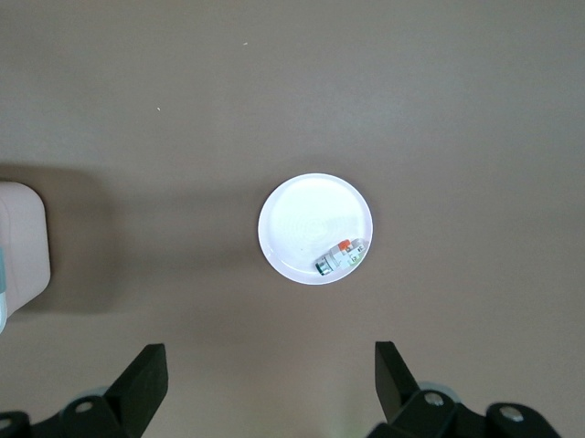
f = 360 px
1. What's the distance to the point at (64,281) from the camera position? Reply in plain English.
Somewhere near 60.9 cm.
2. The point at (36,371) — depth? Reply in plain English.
64.4 cm.
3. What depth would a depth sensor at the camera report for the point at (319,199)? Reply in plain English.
Its depth is about 57.5 cm.
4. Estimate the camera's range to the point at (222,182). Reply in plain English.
57.5 cm from the camera.
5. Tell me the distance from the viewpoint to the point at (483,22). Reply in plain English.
52.6 cm from the camera.
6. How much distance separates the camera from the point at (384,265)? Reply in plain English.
60.2 cm, roughly.
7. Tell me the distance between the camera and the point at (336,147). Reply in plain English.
Around 56.3 cm.
